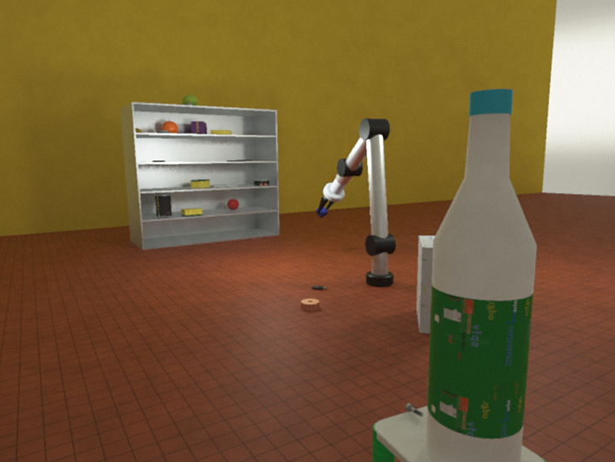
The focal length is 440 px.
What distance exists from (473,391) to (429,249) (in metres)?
0.673

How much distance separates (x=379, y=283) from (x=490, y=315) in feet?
3.540

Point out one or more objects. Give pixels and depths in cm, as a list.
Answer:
- bottle (481, 310): 32.6 cm

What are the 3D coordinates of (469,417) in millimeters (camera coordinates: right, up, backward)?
(125, -143, -341)

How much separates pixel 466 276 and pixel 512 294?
3.4 centimetres

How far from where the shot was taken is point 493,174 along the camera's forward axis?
33.1cm

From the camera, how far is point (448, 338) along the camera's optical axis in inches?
13.56

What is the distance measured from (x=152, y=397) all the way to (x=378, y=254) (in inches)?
33.18

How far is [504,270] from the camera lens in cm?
32.0

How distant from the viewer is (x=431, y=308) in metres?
0.366

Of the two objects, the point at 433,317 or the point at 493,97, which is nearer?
the point at 493,97

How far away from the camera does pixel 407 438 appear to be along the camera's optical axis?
1.330 feet

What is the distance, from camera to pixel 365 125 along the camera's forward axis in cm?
138.8

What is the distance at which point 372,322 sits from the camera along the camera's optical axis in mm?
1094

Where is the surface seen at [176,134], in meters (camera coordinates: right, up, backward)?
(-0.618, 0.452, -2.078)

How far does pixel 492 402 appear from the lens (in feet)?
1.098

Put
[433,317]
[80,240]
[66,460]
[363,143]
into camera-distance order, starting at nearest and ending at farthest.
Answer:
[433,317] → [66,460] → [363,143] → [80,240]
